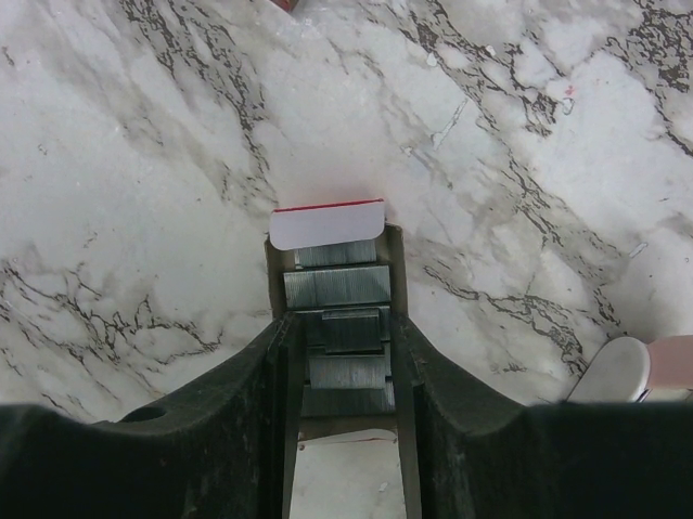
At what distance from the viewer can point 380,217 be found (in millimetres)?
135

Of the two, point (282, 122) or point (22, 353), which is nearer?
point (282, 122)

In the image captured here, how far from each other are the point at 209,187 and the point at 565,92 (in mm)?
115

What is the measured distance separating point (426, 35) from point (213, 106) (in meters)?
0.07

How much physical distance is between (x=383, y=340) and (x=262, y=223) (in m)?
0.06

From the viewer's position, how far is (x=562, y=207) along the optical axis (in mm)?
148

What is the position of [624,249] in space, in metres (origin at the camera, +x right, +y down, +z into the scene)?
(0.091, -0.003, 0.150)

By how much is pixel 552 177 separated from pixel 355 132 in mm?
64

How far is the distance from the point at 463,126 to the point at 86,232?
129 millimetres

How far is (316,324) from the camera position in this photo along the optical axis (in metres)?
0.15

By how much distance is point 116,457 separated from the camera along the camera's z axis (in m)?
0.04

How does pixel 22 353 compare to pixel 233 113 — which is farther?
pixel 22 353

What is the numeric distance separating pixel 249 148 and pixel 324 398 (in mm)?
85

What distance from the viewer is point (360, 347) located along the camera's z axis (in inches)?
6.02

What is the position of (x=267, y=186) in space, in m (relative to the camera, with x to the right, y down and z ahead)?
(-0.025, -0.023, 0.153)

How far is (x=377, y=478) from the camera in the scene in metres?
0.18

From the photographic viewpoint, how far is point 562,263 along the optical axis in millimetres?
152

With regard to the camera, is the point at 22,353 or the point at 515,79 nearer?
the point at 515,79

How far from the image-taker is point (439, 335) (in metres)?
0.16

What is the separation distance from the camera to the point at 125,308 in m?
0.17

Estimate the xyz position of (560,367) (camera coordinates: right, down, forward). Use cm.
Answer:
(7.5, 3.8, 16.1)
